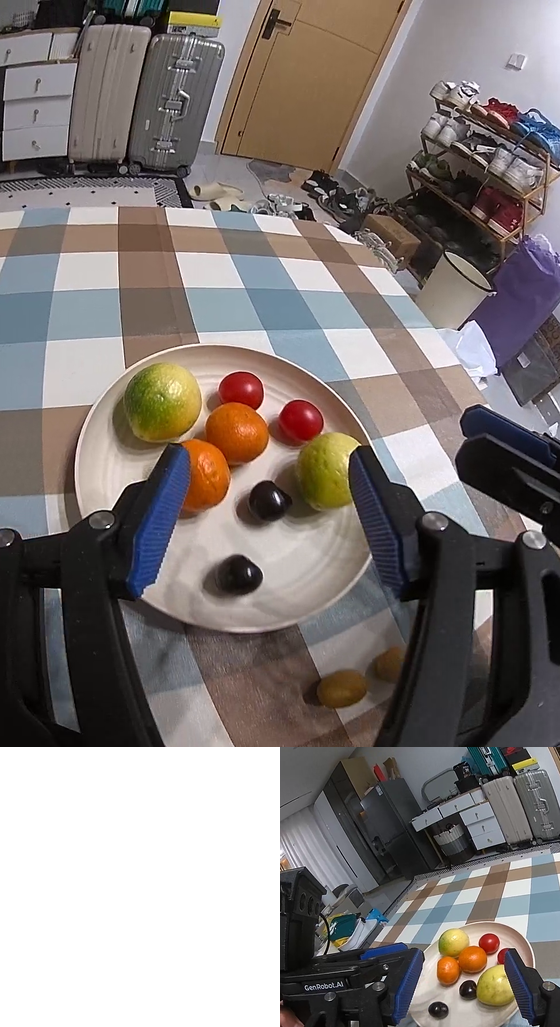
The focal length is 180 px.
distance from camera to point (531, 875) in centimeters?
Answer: 35.7cm
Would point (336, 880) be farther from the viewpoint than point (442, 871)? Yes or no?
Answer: yes
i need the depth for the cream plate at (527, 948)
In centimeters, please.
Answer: 18.7cm
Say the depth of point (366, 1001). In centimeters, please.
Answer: 6.6cm
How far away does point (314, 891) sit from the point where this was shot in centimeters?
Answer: 19.1cm
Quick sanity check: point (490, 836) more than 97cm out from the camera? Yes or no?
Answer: yes
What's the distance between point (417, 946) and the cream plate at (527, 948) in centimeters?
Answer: 24.2cm
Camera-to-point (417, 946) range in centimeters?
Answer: 37.5cm
